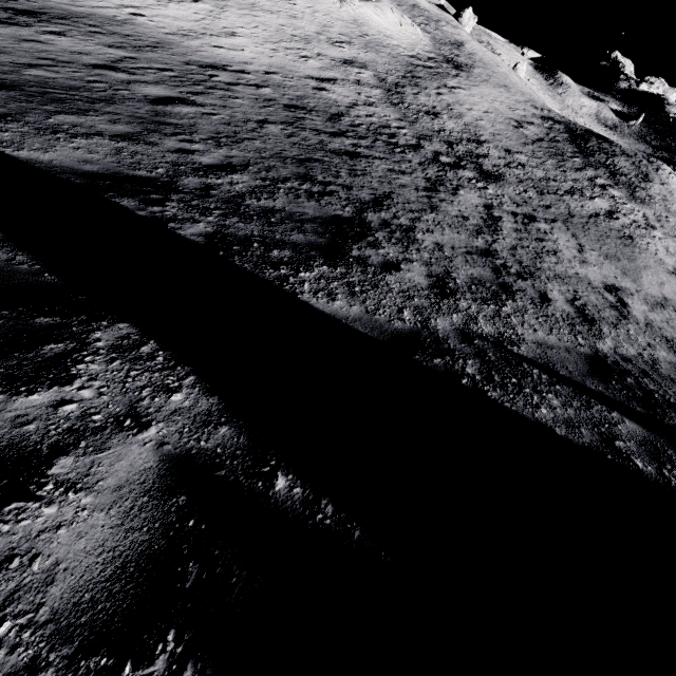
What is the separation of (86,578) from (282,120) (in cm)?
1464

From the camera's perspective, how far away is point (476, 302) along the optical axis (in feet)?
21.3

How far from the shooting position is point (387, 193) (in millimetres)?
10094

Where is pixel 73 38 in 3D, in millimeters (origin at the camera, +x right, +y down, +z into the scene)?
(-9969, -11282, 12734)

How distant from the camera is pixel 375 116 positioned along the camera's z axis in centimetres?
1741

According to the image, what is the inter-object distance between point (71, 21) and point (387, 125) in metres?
14.0

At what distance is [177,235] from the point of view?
16.5 ft

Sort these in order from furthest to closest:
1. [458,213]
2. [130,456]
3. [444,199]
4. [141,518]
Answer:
[444,199] > [458,213] > [130,456] > [141,518]

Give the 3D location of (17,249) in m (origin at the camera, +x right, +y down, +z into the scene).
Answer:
(-3.46, -0.95, 3.65)

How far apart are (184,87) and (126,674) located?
16.0 metres

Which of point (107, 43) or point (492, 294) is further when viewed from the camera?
point (107, 43)

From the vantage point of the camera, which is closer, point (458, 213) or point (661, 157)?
point (458, 213)

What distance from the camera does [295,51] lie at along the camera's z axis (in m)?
21.0

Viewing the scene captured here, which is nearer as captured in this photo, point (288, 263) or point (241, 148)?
point (288, 263)

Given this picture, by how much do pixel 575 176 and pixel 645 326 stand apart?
56.1ft

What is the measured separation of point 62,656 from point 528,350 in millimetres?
6193

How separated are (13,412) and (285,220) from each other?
5.57 m

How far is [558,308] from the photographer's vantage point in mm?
7699

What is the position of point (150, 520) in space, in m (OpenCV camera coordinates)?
(-1.05, 1.02, 1.89)

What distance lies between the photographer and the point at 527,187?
682 inches

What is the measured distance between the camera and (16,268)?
3418 millimetres

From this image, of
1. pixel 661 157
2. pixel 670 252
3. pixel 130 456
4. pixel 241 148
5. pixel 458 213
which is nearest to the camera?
pixel 130 456

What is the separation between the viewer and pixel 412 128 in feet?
59.7
